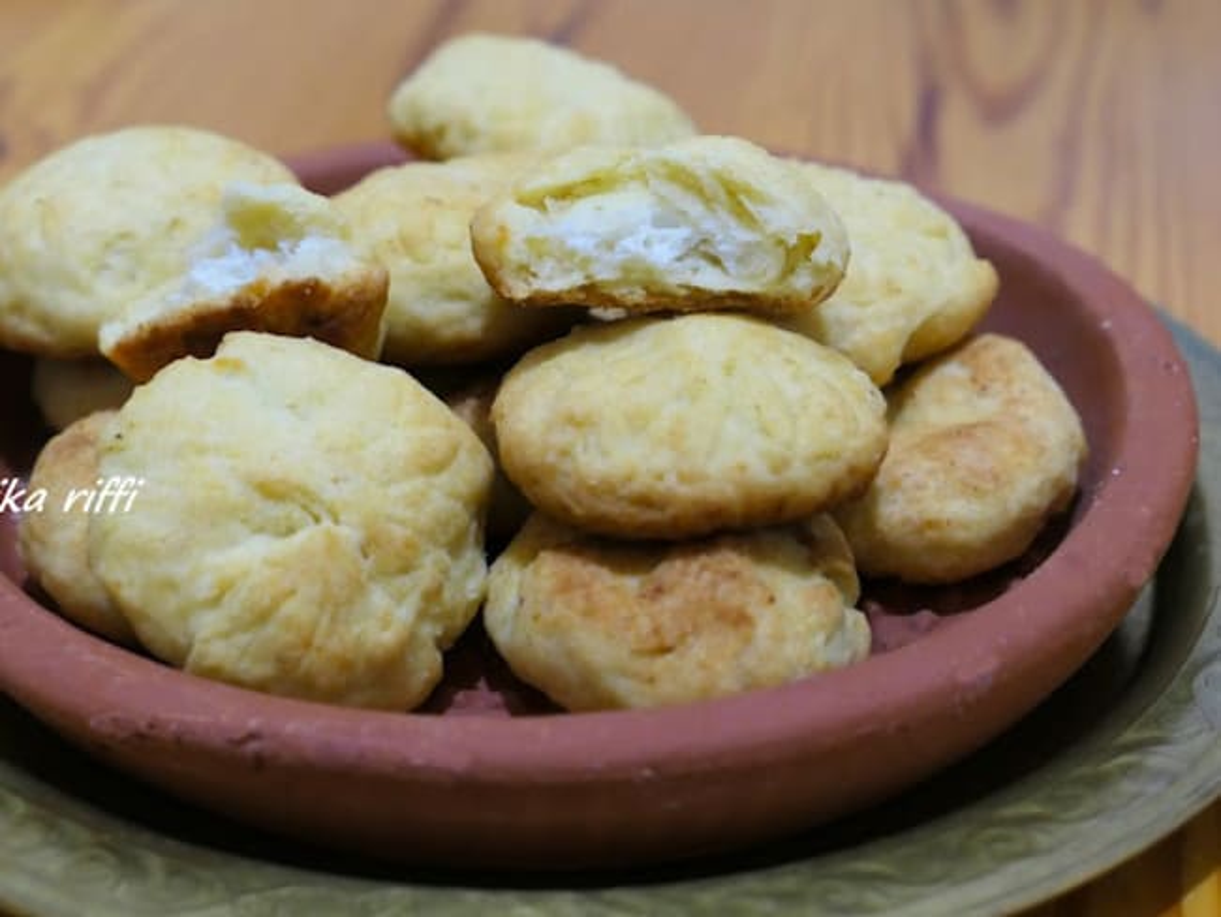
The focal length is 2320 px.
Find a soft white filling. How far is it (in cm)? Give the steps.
Position in the image: (654, 241)
Edge pixels: (540, 230), (786, 256)
Apparent span = √((786 - 540)² + (256 - 230)²) = 247 px
True span ≈ 4.1 cm
Distance from the camera = focal length · true span / apparent span = 2320 · 4.1 / 247 = 38.5 cm
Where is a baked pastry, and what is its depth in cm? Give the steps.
Position in the image: (297, 521)
Edge pixels: (106, 438), (478, 604)
Apparent span = √((478 - 106)² + (604 - 438)²) = 407 px
True span ≈ 6.5 cm
Distance from the camera = focal length · true span / apparent span = 2320 · 6.5 / 407 = 37.1 cm
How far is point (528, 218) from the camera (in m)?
0.388
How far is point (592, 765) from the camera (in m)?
0.335
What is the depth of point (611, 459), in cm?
36.8
